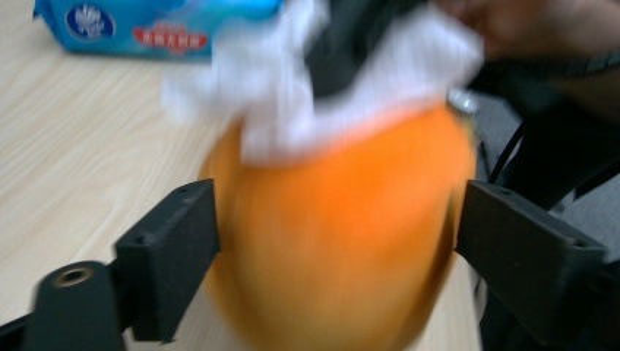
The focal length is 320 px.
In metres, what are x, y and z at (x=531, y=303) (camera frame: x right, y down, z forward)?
(0.049, 0.028, 0.069)

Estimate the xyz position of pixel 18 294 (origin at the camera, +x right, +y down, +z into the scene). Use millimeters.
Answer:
(-140, 58, 152)

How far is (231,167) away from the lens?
9.7cm

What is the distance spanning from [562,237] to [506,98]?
32.0 centimetres

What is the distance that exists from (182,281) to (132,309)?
12mm

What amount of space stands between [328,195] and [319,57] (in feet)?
0.131

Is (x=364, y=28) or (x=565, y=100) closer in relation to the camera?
(x=364, y=28)

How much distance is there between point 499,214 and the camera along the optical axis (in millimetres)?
81

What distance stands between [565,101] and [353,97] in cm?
30.6

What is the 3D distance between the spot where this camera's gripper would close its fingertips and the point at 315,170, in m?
0.020

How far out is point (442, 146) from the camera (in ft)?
0.367

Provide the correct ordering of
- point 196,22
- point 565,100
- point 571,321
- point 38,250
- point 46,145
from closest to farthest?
1. point 571,321
2. point 38,250
3. point 46,145
4. point 196,22
5. point 565,100

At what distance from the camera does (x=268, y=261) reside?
97mm

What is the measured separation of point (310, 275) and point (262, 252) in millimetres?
17

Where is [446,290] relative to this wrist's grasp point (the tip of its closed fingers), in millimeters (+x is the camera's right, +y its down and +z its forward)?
(74, 64, 82)

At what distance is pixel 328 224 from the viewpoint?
0.094m

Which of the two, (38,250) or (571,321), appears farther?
(38,250)

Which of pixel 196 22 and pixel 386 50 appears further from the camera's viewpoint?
pixel 196 22

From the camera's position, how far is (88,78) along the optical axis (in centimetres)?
26.2

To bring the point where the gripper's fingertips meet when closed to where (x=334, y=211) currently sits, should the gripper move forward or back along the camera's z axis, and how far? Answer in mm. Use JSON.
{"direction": "back", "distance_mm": 18}

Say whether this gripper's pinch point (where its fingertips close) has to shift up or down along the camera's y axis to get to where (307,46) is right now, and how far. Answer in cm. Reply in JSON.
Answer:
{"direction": "up", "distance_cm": 4.3}

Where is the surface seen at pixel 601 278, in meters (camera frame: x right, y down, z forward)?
(0.056, 0.020, 0.060)

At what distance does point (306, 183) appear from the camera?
9.7 cm

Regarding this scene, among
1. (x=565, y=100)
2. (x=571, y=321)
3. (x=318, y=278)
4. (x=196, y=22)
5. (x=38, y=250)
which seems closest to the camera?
(x=571, y=321)

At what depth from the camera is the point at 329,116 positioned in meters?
0.094

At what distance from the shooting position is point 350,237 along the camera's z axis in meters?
0.094
